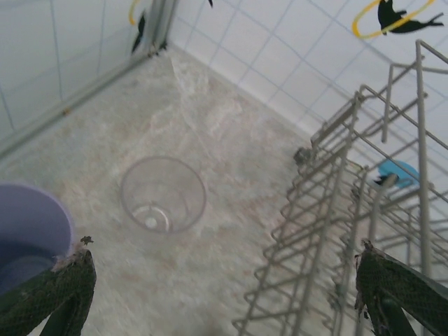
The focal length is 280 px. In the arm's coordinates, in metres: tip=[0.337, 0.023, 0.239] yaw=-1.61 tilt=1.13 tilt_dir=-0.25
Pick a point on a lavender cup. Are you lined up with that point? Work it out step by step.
Lavender cup: at (28, 231)
Going straight down, the gripper lands at: (131, 325)
Error right in the image ≈ -0.102 m
Error up in the image ≈ 0.061 m
Image right, in the arm's axes = (cos(yaw), sin(yaw)) = (cos(-1.61), sin(-1.61)) = (-0.039, -0.999)
Image up, in the arm's axes = (-sin(yaw), cos(yaw)) = (0.999, -0.039)
Move = error right × image right + error up × image up = -0.102 × (-0.039, -0.999) + 0.061 × (0.999, -0.039) = (0.065, 0.100) m
New position = tip + move = (0.337, 0.023) + (0.065, 0.100) = (0.402, 0.123) m
Length of the move = √(0.065² + 0.100²) = 0.119 m
Lined up (within 0.02 m)? 0.119 ≥ 0.02, so no
